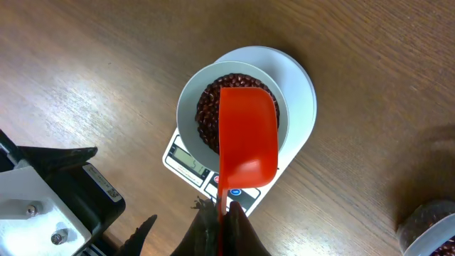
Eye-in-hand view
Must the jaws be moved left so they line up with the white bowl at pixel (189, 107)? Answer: Yep.
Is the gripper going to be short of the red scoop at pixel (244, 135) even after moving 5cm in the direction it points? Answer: Nope.
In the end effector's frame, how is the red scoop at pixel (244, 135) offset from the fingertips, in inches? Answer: Right by 0.3in; up by 1.0in; forward by 0.8in.
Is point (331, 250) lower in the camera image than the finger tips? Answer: Yep.
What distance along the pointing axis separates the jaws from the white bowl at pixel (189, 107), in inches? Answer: 7.1in.
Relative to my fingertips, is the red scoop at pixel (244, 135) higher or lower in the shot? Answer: Higher.
